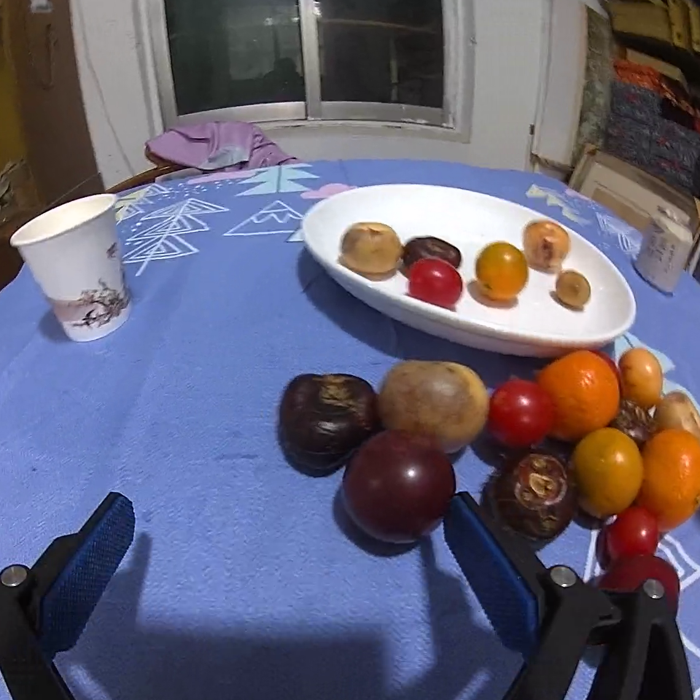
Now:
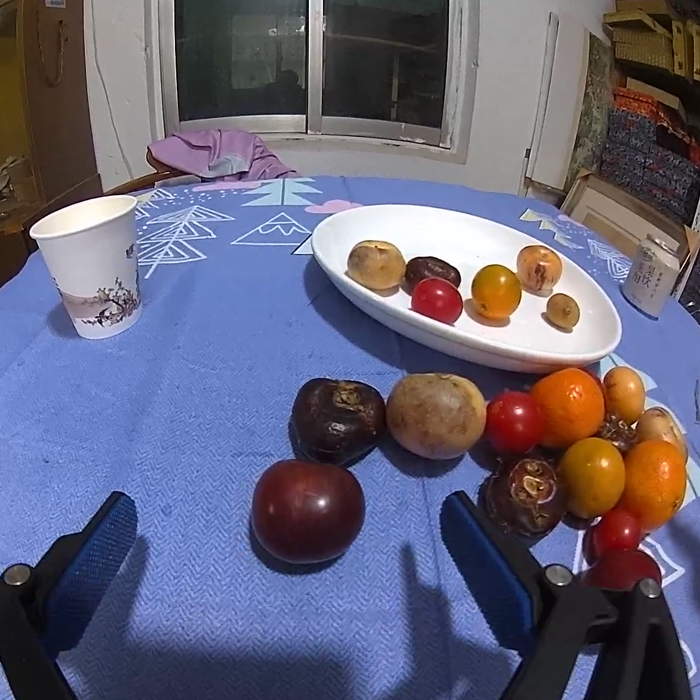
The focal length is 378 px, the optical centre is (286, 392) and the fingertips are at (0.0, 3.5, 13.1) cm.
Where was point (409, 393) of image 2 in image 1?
[399, 380]
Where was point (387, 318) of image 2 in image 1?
[381, 305]
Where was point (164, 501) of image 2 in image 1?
[144, 508]
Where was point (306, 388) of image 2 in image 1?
[291, 386]
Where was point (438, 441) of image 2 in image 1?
[431, 433]
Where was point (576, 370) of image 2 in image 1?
[587, 353]
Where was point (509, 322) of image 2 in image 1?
[516, 302]
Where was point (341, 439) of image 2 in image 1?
[331, 438]
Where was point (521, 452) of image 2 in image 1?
[528, 446]
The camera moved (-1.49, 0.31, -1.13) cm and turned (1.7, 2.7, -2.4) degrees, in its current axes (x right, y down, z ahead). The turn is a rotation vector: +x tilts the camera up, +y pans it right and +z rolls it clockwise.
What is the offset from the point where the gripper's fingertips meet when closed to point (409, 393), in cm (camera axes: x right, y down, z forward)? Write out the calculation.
Same point in image 1: (399, 380)
Lens distortion: too large to triangulate
Depth ~ 15.0 cm
Right of the camera ~ 5.1 cm
Down from the camera ~ 0.1 cm
Offset = (right, down, depth) - fingertips = (5.1, 0.1, 15.0) - (0.0, 3.5, 13.1) = (5.1, -3.4, 1.9) cm
Would the fingertips close on that exact spot? no
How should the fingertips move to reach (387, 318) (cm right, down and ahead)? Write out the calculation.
Same point in image 1: (381, 305)
Lens distortion: small
Corrected for the turn = (381, 305) rotated by (-1.7, -2.7, 2.4) degrees = (365, 321)
Disparity in x = 365 - 387 = -22 px
Pixels from centre = 365 - 286 = 79 px
Depth = (focal length * move right - pixels from centre * move ahead) / disparity = (378 * (-1.49) - 79 * (-1.13)) / (-22) = (-563.22 - (-89.27)) / (-22) = -473.95 / (-22) = 21.5 cm
Right of the camera ~ 5.9 cm
Down from the camera ~ -4.3 cm
Offset = (right, down, depth) - fingertips = (5.9, -4.3, 21.5) - (0.0, 3.5, 13.1) = (5.9, -7.8, 8.4) cm
Would the fingertips close on that exact spot? no
